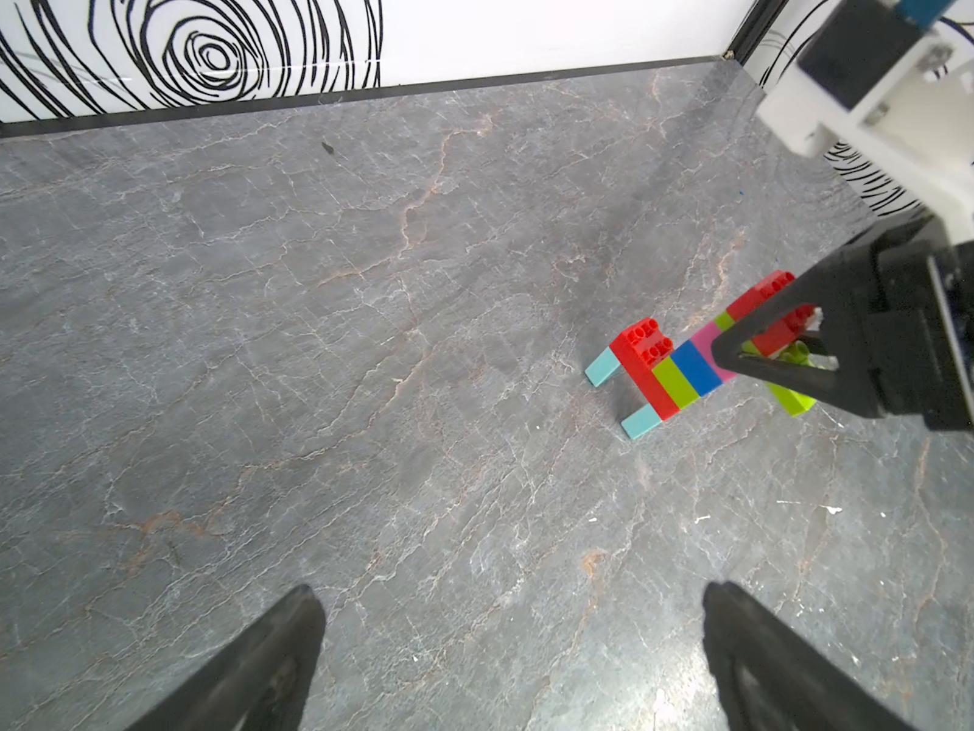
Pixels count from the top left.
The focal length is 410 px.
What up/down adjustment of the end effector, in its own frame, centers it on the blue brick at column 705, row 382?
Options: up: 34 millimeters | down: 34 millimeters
down: 34 millimeters
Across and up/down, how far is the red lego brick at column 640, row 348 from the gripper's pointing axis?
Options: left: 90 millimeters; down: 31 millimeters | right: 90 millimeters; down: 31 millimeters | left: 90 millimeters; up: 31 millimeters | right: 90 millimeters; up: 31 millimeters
right: 90 millimeters; down: 31 millimeters
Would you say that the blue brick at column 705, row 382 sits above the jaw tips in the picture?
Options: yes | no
yes
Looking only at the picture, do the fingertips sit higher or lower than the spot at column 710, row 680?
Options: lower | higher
higher
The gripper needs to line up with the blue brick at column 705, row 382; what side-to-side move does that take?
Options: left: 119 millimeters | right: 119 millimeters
right: 119 millimeters
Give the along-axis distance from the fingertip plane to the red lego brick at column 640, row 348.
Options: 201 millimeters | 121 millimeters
201 millimeters
